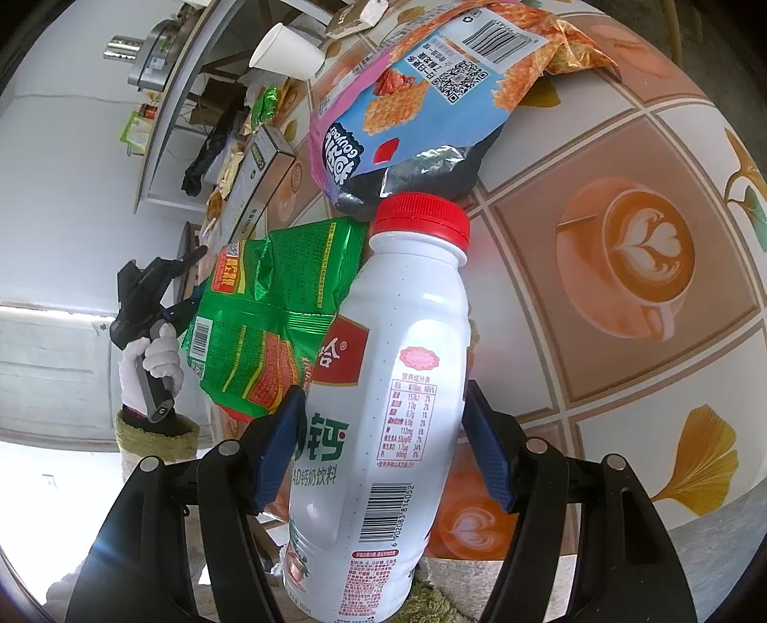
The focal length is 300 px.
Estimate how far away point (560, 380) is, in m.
0.10
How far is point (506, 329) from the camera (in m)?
0.11
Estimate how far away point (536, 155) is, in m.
0.10
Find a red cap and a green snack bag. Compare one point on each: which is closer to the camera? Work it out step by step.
Red cap: pixel (422, 213), depth ~ 10.3 cm
Green snack bag: pixel (273, 295), depth ~ 22.9 cm
Depths: 10.3 < 22.9
Closer: red cap
